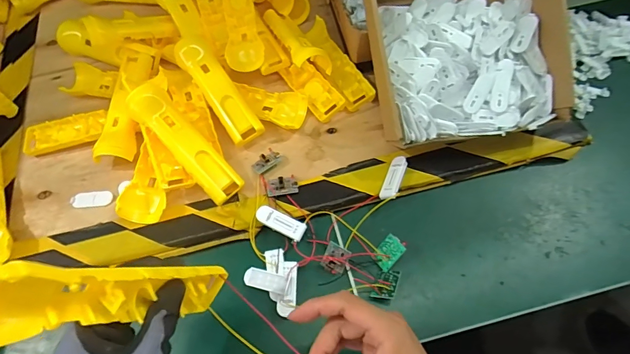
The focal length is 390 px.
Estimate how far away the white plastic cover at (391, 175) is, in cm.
46.0
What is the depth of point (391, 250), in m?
0.427
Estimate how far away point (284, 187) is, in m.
0.461
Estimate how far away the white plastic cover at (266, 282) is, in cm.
42.5
